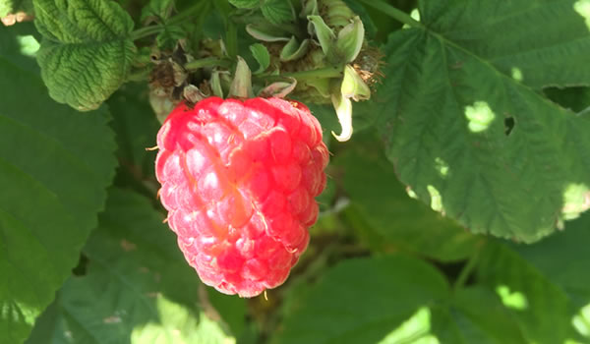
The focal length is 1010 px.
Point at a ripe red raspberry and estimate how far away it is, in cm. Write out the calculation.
Position in the image: (242, 188)
Edges: (240, 101), (244, 296)
Span in the image = sqrt((244 - 240)^2 + (296 - 101)^2) = 195 px
Actual span: about 2.3 cm
Depth = focal length * actual span / span in the image = 1010 * 2.3 / 195 = 11.9 cm
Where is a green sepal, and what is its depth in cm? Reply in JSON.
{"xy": [266, 32], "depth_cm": 13.7}
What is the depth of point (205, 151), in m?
0.12
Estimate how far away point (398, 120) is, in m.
0.15
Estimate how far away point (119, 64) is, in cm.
13.1
